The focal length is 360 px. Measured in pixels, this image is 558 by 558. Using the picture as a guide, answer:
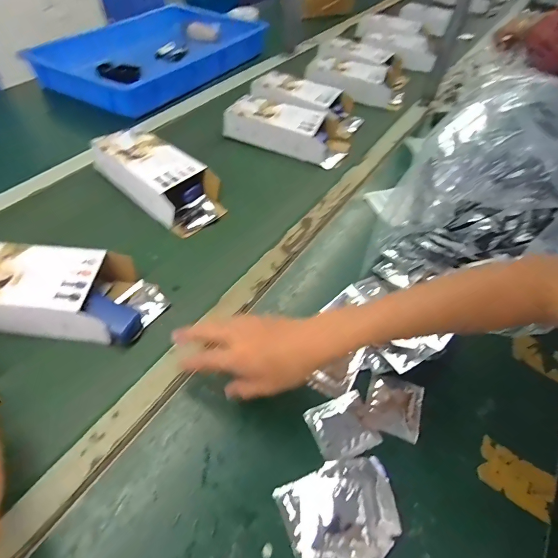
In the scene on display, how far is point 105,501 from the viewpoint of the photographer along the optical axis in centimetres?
35.1

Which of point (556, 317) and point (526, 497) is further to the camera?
point (526, 497)

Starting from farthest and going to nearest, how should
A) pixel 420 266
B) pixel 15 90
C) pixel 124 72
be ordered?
1. pixel 15 90
2. pixel 124 72
3. pixel 420 266

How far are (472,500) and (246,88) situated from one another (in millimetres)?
828

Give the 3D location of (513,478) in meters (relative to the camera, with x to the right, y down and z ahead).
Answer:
(0.253, 0.216, 0.388)

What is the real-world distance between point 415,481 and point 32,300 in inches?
18.88

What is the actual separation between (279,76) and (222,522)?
2.877ft

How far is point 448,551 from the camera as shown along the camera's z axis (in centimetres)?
34.0

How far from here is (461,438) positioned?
41.0 cm

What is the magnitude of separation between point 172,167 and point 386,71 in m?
0.609

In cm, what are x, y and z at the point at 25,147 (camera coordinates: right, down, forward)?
(-108.2, -56.2, 153.7)

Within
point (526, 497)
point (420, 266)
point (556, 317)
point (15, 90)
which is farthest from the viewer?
point (15, 90)

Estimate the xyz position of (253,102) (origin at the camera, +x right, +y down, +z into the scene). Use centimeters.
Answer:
(-5.3, -36.2, 73.9)

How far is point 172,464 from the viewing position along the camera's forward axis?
0.375 meters

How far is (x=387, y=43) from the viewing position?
1025mm

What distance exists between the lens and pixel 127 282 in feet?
1.683

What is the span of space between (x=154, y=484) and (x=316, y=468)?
16.6cm

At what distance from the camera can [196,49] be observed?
102.6 centimetres

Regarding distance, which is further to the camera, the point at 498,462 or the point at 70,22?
the point at 70,22

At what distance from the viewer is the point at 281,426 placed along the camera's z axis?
1.316 feet

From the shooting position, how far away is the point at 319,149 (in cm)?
70.7

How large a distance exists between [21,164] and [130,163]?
131.2 cm

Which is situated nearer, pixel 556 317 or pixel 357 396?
pixel 556 317
